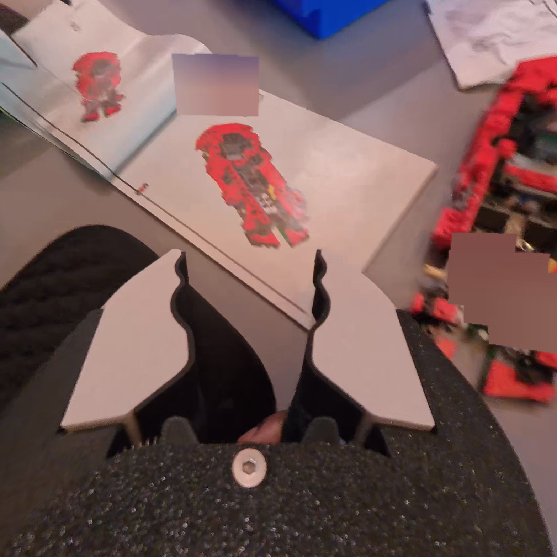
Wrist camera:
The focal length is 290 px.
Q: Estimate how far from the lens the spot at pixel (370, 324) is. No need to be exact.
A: 9 centimeters
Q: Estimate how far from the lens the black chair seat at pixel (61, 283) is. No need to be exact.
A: 16 centimeters
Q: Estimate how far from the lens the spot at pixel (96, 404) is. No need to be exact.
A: 6 centimeters
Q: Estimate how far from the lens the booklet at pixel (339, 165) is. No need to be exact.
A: 19 centimeters
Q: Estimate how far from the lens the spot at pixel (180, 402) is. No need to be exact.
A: 7 centimeters
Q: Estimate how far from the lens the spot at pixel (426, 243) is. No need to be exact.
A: 17 centimeters
